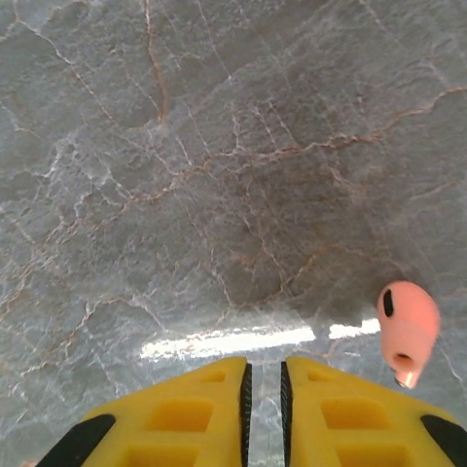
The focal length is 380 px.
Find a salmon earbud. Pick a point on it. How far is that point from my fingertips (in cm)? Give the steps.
Where the fingertips would meet: pixel (267, 373), depth: about 9.3 cm
Salmon earbud: pixel (407, 329), depth: about 9.2 cm
Ahead = object depth - fingertip depth = 9.2 - 9.3 = -0.1 cm
Right of the fingertips: about 3.4 cm
Down from the fingertips: about -1.1 cm
Straight-line distance = sqrt(ahead^2 + right^2 + down^2) = sqrt((-0.1)^2 + 3.4^2 + (-1.1)^2) = 3.6 cm
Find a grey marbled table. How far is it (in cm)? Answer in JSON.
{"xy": [144, 146], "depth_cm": 10.1}
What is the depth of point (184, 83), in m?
0.095
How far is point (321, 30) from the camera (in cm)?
8.9
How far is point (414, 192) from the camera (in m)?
0.097
